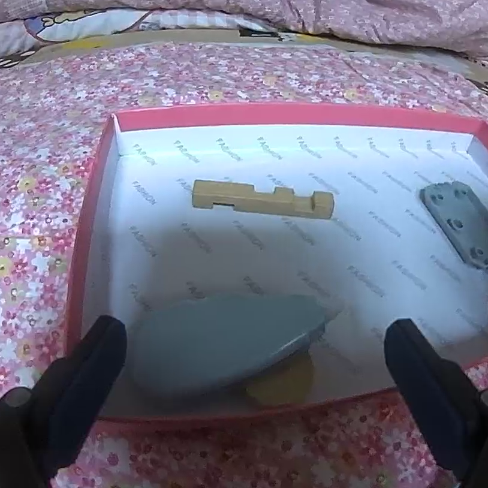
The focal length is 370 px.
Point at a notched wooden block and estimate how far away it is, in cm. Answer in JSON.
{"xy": [263, 199], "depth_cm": 19.5}
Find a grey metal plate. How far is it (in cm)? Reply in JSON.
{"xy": [467, 226], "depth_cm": 20.4}
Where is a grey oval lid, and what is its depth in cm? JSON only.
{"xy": [227, 343], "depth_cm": 12.2}
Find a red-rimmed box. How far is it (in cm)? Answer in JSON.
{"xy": [299, 112], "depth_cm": 23.3}
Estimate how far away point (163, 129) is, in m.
0.22
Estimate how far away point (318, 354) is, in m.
0.15
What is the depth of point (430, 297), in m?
0.17
